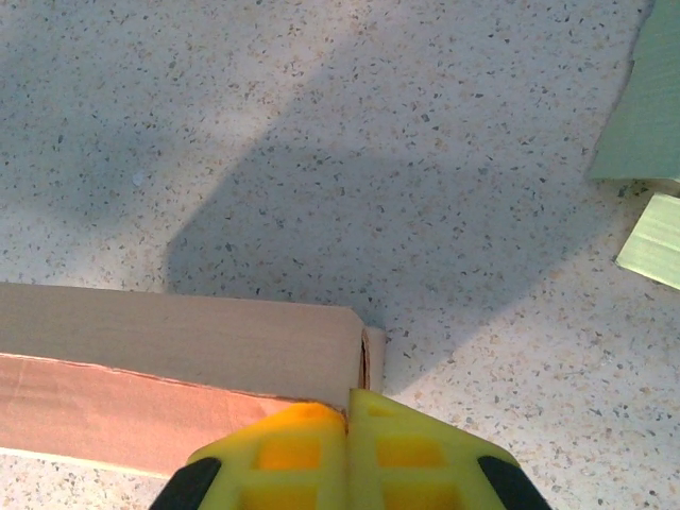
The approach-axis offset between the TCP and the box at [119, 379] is 0.007 metres.
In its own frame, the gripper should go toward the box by 0.054 metres left and 0.003 metres up.
